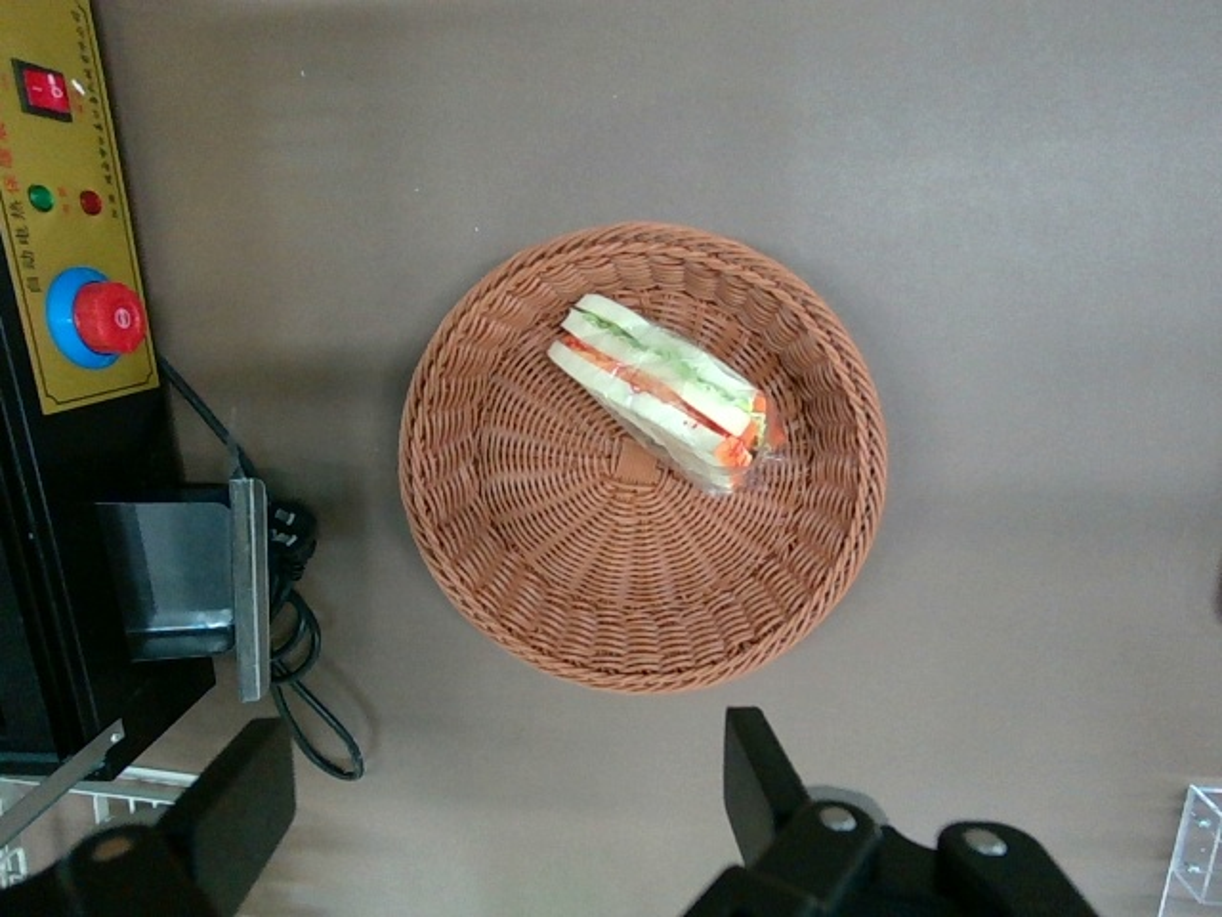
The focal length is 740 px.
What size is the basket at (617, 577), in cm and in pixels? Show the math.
Actual size ≈ 29.1 cm
Edge pixels: (400, 458), (884, 458)
Size in pixels = 884 - 400 = 484 px
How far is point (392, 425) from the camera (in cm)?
50.7
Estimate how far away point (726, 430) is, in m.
0.364
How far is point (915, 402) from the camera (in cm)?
47.7
